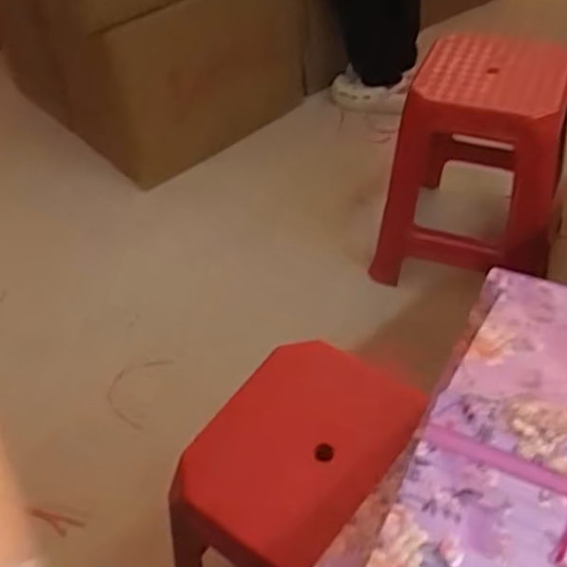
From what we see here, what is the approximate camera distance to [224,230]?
1.993 meters

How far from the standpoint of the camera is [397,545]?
0.339m

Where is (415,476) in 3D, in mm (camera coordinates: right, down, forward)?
(65, 95, 357)

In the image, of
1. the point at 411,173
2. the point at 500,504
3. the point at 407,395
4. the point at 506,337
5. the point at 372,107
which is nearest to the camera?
the point at 500,504

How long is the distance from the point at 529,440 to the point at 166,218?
184.2 centimetres

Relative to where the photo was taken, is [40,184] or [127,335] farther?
[40,184]

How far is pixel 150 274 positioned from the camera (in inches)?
82.90

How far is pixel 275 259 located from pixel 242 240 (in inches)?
5.07

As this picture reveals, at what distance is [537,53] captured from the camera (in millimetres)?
1341

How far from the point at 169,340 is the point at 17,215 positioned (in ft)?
2.570

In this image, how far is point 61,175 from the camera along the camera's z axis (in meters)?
2.337

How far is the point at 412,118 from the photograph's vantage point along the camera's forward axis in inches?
54.92

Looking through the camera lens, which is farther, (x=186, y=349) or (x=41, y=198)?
(x=41, y=198)

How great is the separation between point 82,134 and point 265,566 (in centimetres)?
200.6

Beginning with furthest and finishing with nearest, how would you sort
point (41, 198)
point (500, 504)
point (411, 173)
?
point (41, 198), point (411, 173), point (500, 504)

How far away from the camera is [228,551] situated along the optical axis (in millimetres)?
792

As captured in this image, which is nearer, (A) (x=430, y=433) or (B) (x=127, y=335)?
(A) (x=430, y=433)

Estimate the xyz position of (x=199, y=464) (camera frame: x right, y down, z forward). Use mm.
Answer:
(-100, 214, 845)

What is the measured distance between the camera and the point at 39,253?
2.290m

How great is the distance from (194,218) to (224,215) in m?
0.103

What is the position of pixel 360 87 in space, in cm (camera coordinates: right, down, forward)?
(22.9, -58.7, 209.8)

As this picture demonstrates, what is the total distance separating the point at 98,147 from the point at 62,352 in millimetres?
739

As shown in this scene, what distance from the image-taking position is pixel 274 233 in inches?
75.20
